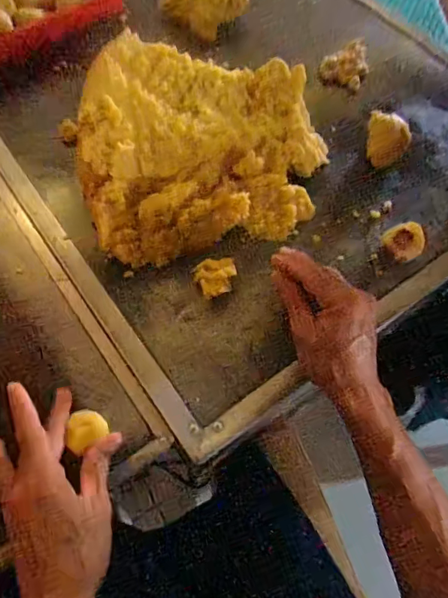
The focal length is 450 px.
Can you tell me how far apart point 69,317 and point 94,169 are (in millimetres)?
149

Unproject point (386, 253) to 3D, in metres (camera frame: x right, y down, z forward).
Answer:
(0.174, -0.048, 0.482)

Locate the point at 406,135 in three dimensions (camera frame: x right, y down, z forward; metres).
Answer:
(0.217, -0.194, 0.535)

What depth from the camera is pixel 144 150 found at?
1.513 ft

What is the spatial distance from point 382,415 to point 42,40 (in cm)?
61.9

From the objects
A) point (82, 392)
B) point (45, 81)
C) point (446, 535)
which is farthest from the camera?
point (45, 81)

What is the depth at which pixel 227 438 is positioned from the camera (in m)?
0.40

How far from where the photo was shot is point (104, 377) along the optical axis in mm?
426

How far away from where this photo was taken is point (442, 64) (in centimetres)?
61.9

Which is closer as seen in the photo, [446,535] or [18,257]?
[446,535]

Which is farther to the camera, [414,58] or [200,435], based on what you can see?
[414,58]

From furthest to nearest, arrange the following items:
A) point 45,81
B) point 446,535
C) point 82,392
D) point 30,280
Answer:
point 45,81 > point 30,280 > point 82,392 > point 446,535

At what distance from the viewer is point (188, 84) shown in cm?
49.6

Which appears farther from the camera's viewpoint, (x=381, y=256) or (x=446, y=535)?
(x=381, y=256)

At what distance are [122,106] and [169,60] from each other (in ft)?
0.29

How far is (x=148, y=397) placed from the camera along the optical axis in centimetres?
41.7

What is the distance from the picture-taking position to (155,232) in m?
0.46

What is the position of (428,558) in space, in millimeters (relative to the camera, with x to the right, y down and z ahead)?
(166, 210, 367)

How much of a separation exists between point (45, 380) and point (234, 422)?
18.3 cm

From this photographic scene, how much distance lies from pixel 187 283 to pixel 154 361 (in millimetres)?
87

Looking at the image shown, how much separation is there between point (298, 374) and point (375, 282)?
0.499ft

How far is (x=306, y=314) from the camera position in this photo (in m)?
0.41

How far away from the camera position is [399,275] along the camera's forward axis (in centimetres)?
48.1
